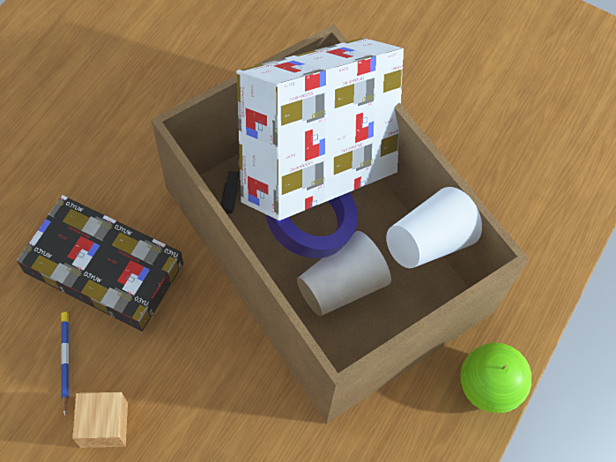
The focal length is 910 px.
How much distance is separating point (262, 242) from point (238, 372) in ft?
0.578

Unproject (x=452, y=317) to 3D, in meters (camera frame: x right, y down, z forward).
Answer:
(0.161, 0.097, 1.013)

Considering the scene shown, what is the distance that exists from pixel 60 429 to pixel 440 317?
46.8cm

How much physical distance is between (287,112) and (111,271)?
12.71 inches

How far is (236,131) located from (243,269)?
0.227 meters

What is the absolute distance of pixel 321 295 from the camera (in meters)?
1.083

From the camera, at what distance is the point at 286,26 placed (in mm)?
1333

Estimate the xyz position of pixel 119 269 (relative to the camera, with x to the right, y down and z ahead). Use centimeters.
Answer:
(-23.3, 4.7, 111.6)

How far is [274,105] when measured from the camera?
3.100 feet

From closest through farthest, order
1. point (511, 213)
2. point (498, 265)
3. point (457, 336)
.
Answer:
point (498, 265), point (457, 336), point (511, 213)

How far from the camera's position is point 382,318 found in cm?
114.1

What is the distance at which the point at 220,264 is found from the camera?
1.149 m

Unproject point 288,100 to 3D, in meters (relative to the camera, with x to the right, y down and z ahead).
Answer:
(-0.020, -0.137, 0.951)

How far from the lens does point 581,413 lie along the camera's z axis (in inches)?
74.58

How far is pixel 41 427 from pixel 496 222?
0.582 meters

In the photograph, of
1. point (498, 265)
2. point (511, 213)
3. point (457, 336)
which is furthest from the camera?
point (511, 213)

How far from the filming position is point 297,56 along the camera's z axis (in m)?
1.021

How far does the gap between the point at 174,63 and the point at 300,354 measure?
51.3 cm

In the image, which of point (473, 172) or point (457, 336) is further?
point (473, 172)

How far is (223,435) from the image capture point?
3.523 ft

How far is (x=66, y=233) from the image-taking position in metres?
1.134
